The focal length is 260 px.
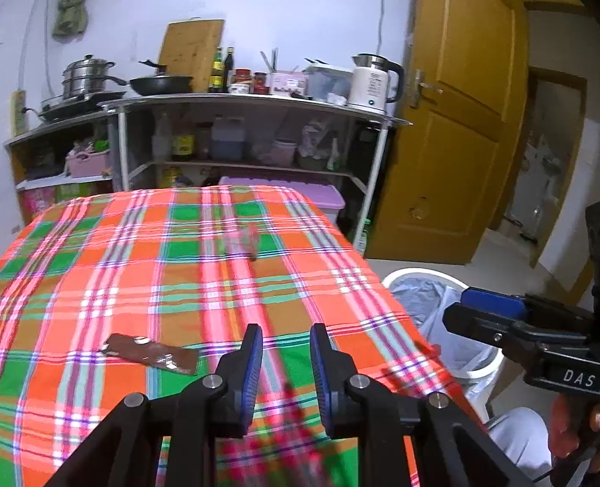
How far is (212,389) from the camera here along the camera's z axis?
67 millimetres

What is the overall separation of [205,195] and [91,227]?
226 millimetres

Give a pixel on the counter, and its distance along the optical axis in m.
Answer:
(78,272), 0.239 m

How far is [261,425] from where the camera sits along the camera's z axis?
6.01 inches

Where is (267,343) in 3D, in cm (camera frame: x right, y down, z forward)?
(-2.9, 8.9, 22.1)

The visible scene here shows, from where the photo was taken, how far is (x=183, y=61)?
3.109ft

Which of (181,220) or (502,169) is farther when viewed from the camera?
(502,169)

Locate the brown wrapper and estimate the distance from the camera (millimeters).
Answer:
[150,353], 178 millimeters

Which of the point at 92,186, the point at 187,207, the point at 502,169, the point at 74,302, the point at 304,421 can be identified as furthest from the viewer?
the point at 502,169

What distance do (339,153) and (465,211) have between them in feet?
2.612

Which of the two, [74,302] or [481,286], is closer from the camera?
[74,302]

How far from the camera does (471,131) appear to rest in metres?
1.033

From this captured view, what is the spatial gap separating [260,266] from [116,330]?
0.183 m

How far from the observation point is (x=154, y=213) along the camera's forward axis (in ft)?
1.274

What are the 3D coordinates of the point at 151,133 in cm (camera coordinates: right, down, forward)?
(-71.3, -55.4, 104.4)

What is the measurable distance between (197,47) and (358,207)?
3.730ft

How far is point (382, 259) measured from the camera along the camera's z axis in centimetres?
136.5

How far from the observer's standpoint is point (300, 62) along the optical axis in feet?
3.152

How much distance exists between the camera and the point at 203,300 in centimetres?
25.1
